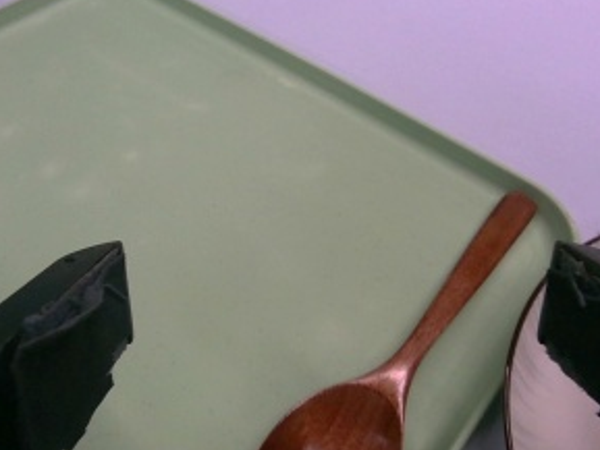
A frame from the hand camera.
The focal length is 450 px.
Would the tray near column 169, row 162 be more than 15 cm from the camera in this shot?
yes
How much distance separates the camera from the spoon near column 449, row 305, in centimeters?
It's roughly 18.2 cm from the lens.
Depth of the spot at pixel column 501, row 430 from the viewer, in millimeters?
160 mm or so.
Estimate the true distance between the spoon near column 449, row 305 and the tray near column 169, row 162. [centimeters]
Roughly 15.5 cm in a straight line.
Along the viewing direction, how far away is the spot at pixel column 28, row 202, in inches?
Approximately 8.8 in.
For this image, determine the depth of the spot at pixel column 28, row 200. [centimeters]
Its depth is about 22.5 cm.
